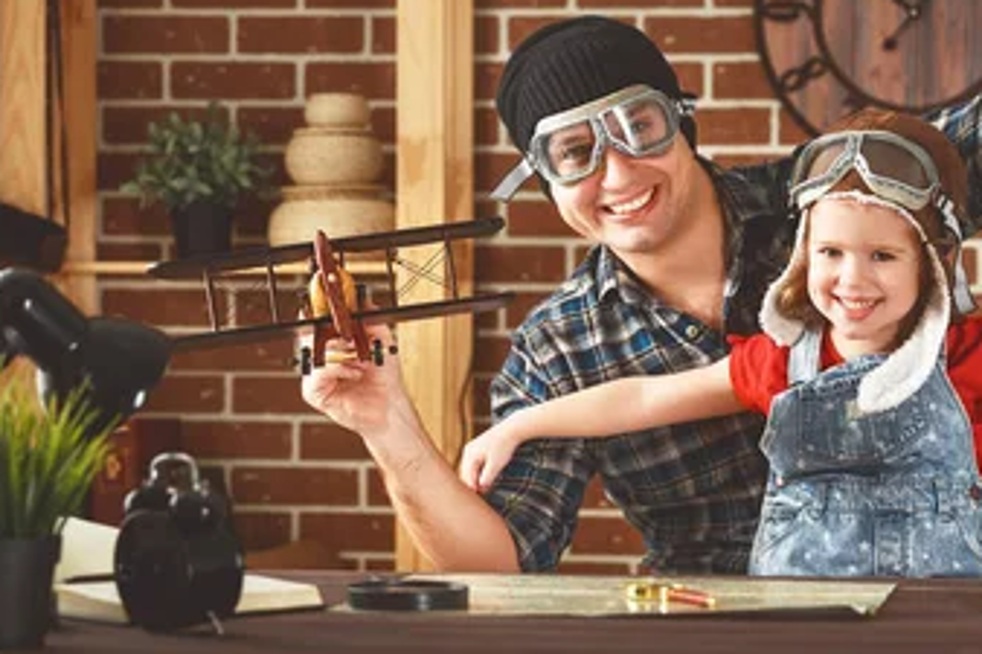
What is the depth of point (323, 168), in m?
4.230
